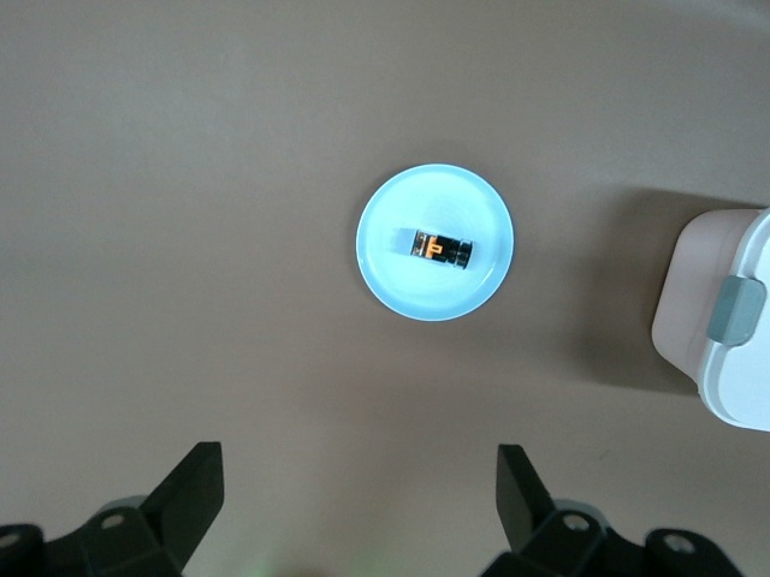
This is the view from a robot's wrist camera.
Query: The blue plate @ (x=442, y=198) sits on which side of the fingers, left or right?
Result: right
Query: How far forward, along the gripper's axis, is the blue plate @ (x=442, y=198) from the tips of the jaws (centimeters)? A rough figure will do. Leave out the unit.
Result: 40
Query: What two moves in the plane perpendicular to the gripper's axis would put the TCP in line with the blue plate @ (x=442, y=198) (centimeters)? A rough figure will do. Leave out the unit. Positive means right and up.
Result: (7, 14)
